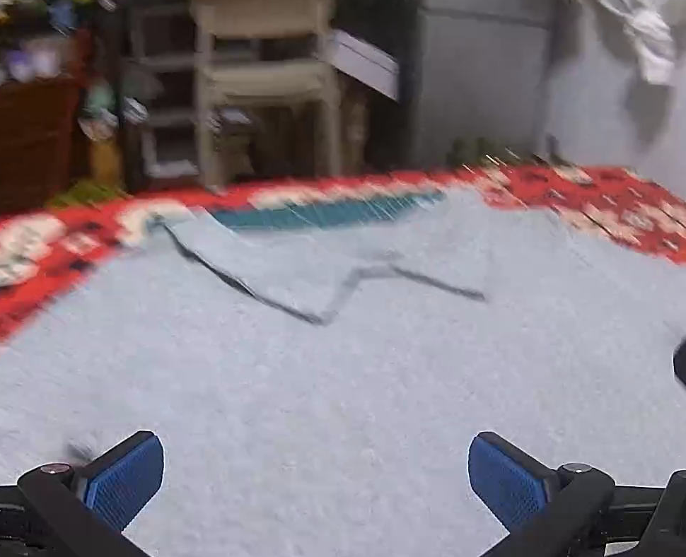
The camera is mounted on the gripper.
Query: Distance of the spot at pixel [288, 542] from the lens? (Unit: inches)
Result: 7.8 inches
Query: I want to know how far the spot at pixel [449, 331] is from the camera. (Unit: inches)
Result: 12.9 inches
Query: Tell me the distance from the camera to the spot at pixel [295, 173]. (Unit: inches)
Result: 69.2 inches
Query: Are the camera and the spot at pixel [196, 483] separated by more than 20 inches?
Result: no
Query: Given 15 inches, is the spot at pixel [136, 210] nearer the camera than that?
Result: no
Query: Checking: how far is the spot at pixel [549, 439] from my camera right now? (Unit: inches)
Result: 9.9 inches
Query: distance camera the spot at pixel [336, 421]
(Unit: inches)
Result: 10.3 inches
